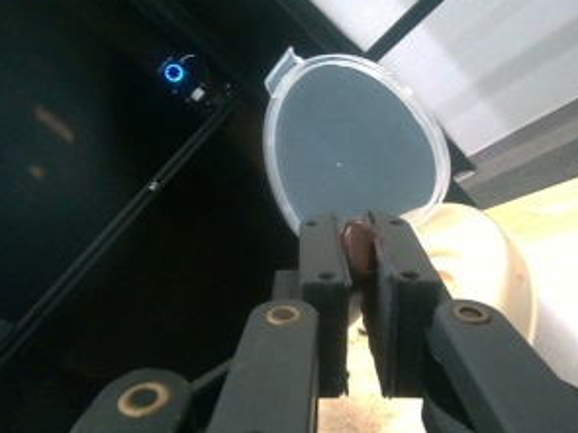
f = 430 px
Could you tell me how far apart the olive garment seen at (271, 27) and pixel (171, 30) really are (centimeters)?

no olive garment visible

